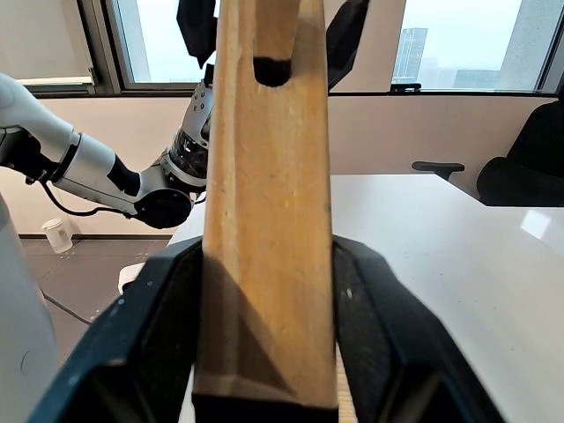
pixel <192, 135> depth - 302 millimeters
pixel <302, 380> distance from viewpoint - 73 millimeters
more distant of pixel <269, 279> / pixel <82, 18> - Pixel <82, 18>
